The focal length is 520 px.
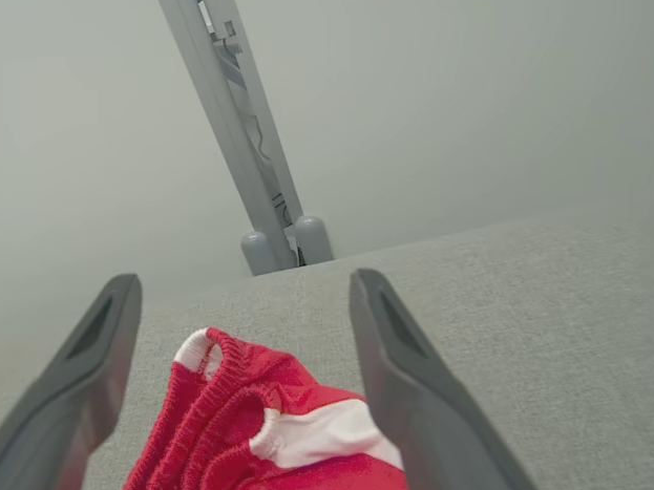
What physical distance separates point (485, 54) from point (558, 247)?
29.1cm

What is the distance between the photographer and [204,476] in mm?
207

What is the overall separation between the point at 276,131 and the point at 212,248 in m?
0.192

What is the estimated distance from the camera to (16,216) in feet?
2.138

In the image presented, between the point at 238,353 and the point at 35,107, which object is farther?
the point at 35,107

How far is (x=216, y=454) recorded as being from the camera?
0.216 metres

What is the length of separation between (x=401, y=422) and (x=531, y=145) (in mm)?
613

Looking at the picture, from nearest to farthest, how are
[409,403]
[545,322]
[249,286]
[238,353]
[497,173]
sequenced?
[409,403]
[238,353]
[545,322]
[249,286]
[497,173]

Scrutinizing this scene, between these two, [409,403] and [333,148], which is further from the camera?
[333,148]

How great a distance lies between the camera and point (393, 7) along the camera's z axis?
537mm

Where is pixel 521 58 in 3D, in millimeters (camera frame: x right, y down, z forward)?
(198, -195, 576)

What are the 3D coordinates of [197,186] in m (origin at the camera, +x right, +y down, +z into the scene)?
(-0.166, -0.075, 0.644)

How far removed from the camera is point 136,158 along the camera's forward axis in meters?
0.615

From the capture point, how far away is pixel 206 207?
2.178 feet

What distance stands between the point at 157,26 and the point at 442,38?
29.8 centimetres

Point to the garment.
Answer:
(259, 473)

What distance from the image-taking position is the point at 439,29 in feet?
1.813

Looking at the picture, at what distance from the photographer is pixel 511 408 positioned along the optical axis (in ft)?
0.864
